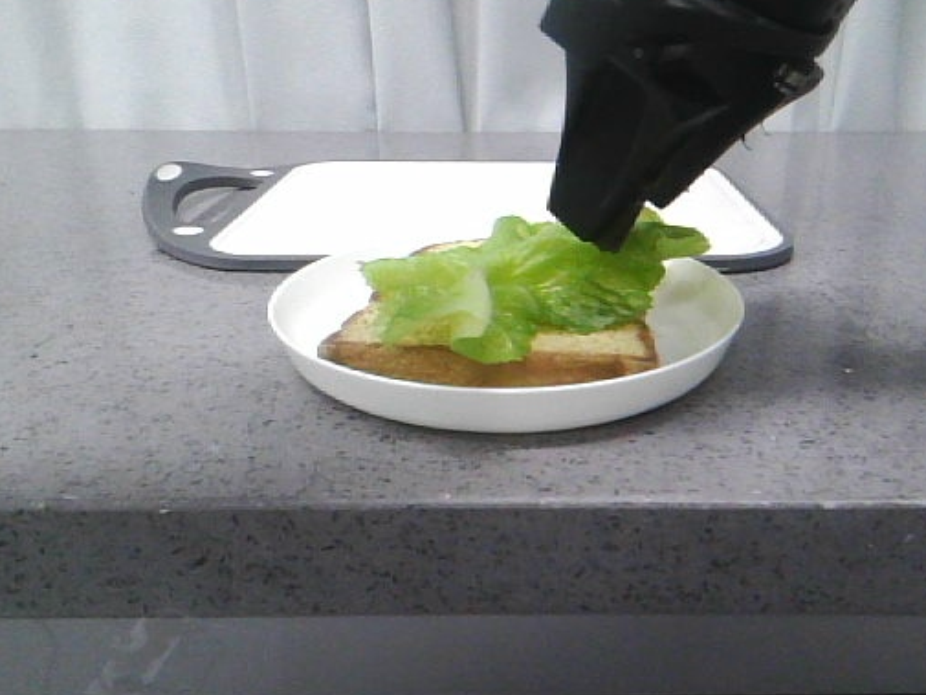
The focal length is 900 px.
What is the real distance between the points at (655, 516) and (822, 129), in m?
0.707
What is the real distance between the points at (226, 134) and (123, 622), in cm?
65.4
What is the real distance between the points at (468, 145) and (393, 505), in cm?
65.4
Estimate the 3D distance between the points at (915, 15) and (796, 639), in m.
0.752
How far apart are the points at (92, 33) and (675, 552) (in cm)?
80.8
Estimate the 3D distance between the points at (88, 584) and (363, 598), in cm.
8.1
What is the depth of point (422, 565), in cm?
26.6
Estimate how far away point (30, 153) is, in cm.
85.2
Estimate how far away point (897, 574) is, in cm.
26.8
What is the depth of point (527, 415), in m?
0.281
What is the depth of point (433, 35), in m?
0.806
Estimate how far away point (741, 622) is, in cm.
30.1
